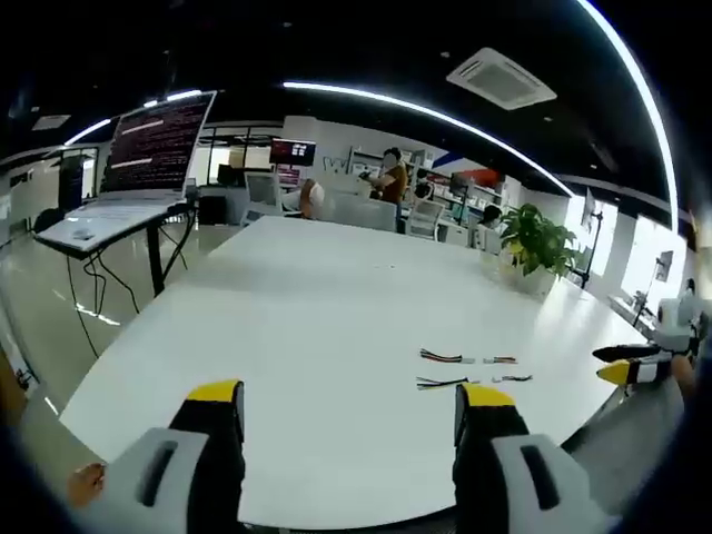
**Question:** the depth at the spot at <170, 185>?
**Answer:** About 33 cm.

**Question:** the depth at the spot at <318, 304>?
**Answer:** About 40 cm.

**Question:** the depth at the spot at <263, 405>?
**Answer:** About 19 cm.

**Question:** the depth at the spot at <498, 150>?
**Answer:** About 428 cm.

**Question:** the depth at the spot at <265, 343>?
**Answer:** About 28 cm.

